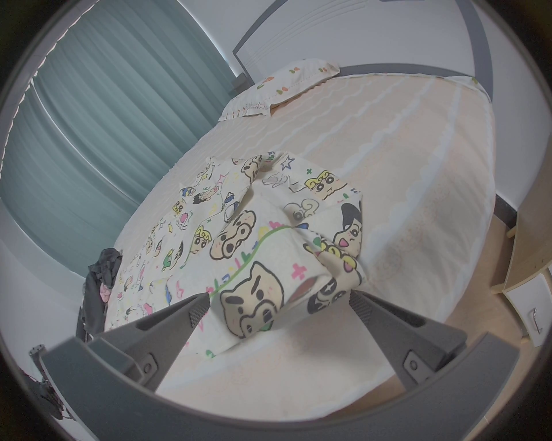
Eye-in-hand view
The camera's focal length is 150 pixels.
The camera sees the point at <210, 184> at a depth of 31 centimeters.
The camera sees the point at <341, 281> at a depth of 8 centimeters.
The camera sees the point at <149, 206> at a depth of 68 centimeters.
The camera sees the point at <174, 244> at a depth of 24 centimeters.
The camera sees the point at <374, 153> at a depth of 14 centimeters.
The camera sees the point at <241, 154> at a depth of 33 centimeters.
